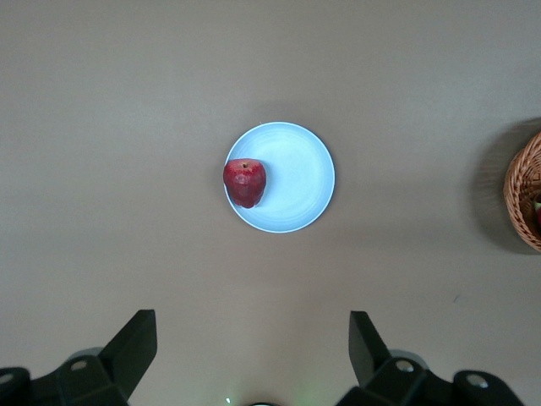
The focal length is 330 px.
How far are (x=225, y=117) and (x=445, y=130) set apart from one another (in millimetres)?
395

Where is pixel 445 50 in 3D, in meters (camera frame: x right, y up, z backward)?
(0.294, 0.267, -0.555)

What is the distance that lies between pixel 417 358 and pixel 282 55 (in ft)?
2.105

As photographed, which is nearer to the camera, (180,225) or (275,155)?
(275,155)

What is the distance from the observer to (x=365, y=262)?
630mm

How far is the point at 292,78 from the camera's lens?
1.895 ft

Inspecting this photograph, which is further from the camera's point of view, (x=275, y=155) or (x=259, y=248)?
(x=259, y=248)

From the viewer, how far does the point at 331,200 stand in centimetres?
61.2

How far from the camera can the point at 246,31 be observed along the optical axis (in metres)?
0.568

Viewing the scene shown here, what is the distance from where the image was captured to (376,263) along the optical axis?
2.064ft

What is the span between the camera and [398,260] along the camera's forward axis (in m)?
0.626

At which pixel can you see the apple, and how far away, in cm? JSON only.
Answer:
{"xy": [246, 181], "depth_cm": 54.8}

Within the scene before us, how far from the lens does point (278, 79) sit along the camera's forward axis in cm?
57.9

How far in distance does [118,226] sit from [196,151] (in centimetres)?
21.8

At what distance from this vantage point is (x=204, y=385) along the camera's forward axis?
27.58 inches

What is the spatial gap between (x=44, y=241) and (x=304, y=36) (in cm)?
64.3

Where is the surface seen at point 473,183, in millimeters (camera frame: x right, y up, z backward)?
(365, 43, -591)
